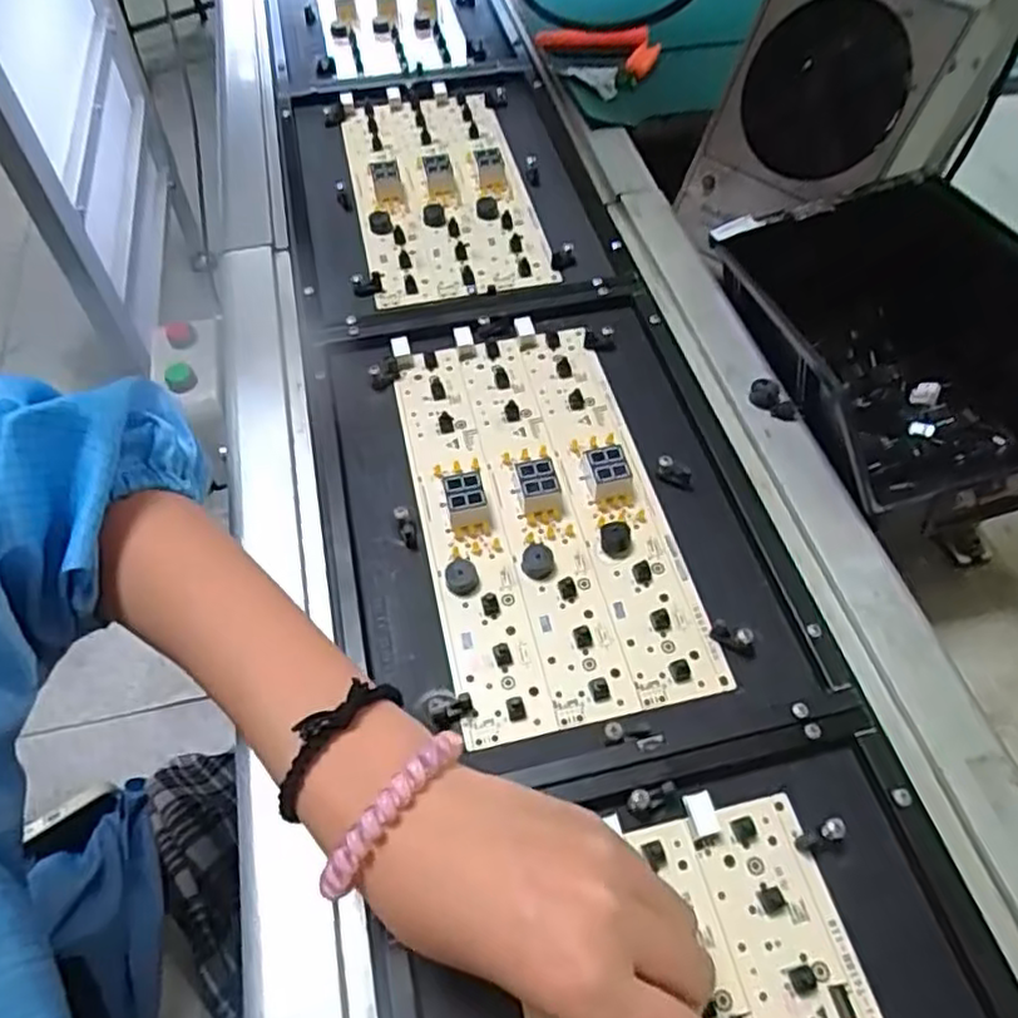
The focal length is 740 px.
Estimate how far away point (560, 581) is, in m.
0.397
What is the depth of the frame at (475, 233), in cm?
57.9
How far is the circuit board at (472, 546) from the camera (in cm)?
40.3
